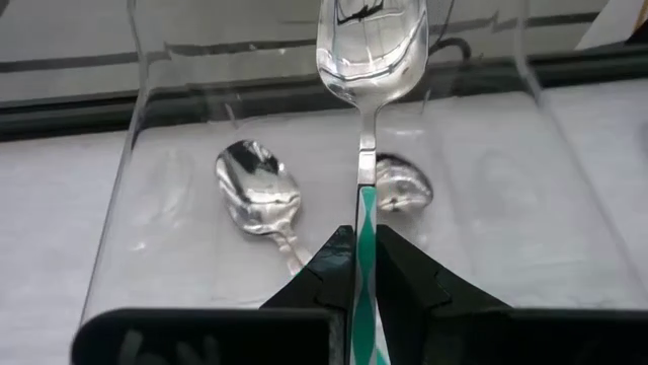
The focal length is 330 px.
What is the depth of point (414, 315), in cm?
6.3
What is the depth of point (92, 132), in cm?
23.5
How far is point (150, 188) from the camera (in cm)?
21.0
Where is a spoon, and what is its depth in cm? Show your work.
Location: (257, 186)
Endpoints: (238, 226), (296, 186)
Size in the image = √((296 - 238)² + (226 - 186)²) = 70 px
Actual size ≈ 4.0 cm
Distance = focal length · actual size / size in the image = 330 · 4.0 / 70 = 18.9 cm
